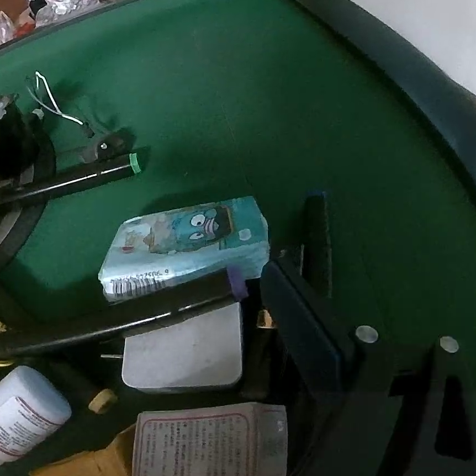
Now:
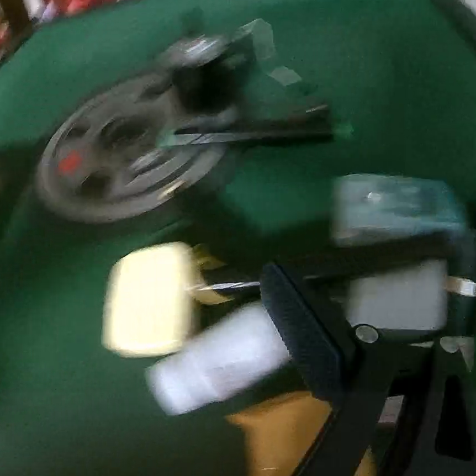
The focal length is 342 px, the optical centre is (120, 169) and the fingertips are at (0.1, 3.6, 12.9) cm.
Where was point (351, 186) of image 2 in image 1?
[127, 230]
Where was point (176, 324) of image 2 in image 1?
out of view
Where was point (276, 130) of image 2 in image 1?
[66, 179]
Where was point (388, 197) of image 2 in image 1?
[166, 236]
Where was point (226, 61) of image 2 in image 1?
[20, 118]
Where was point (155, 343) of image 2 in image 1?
out of view
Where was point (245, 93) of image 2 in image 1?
[54, 142]
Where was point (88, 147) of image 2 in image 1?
out of view
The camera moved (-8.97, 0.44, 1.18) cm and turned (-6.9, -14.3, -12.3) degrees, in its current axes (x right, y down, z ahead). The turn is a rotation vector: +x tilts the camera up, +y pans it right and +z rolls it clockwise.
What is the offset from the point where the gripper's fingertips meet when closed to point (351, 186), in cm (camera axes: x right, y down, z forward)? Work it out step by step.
In image 1: (127, 230)
Lens distortion: too large to triangulate
Estimated depth ~ 16.4 cm
Right of the camera ~ 13.3 cm
Down from the camera ~ 1.0 cm
From the fingertips = (right, down, depth) - fingertips = (13.3, 1.0, 16.4) - (0.1, 3.6, 12.9) = (13.2, -2.6, 3.5) cm
Between the fingers? no
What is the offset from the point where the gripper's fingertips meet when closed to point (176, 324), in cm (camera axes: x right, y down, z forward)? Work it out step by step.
In image 1: out of view, so can't triangulate
Estimated depth ~ 14.6 cm
Right of the camera ~ 2.6 cm
Down from the camera ~ 7.3 cm
From the fingertips = (right, down, depth) - fingertips = (2.6, 7.3, 14.6) - (0.1, 3.6, 12.9) = (2.5, 3.7, 1.7) cm
Between the fingers? no
